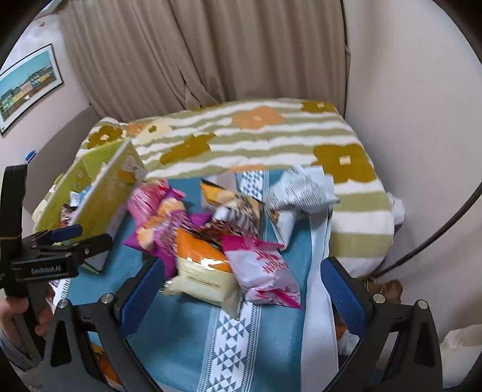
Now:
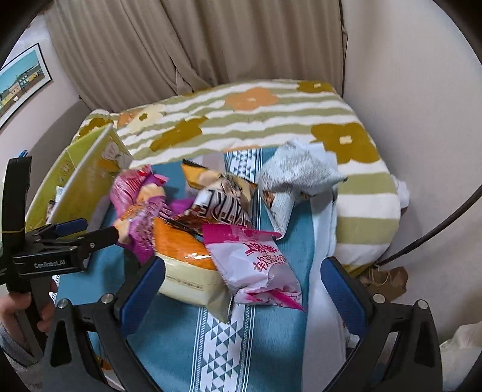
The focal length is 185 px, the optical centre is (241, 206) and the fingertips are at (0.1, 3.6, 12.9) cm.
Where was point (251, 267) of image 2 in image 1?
[261, 269]
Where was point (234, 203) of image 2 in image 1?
[247, 218]
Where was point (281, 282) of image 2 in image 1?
[284, 283]
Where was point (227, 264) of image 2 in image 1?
[241, 267]
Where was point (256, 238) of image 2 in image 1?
[263, 248]
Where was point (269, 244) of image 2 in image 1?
[274, 253]
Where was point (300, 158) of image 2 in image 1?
[301, 183]
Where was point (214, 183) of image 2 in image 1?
[230, 201]
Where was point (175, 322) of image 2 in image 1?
[190, 319]
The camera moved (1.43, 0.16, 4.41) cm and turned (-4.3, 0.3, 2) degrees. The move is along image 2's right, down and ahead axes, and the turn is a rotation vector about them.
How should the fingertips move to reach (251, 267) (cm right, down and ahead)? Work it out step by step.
Match in image 1: (261, 269)
Lens distortion: too large to triangulate
Depth: about 15.7 cm
Right of the camera: about 0.9 cm
Down from the camera: about 5.4 cm
From the fingertips = (right, down, depth) - fingertips = (0.9, 5.4, 15.7) - (0.1, 3.6, 12.9) = (0.8, 1.8, 2.8) cm
Between the fingers? no
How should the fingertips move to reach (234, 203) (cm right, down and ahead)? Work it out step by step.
Match in image 1: (247, 218)
Lens distortion: small
Corrected for the turn = (247, 218) rotated by (4.3, -0.3, -2) degrees = (246, 204)
Disparity in x = 246 - 234 = 12 px
Pixels from centre = 246 - 241 = 5 px
Depth = (focal length * move right - pixels from centre * move ahead) / disparity = (185 * 1.43 - 5 * 4.41) / 12 = (264.55 - 22.05) / 12 = 242.5 / 12 = 20.2 cm
Right of the camera = (x - centre x) * depth / focal length = (234 - 241) * 20.2 / 185 = -0.8 cm
Down from the camera = (y - centre y) * depth / focal length = (203 - 206) * 20.2 / 185 = -0.3 cm
From the fingertips = (right, down, depth) - fingertips = (-0.8, -0.3, 20.2) - (0.1, 3.6, 12.9) = (-0.9, -3.9, 7.3) cm
Between the fingers? no
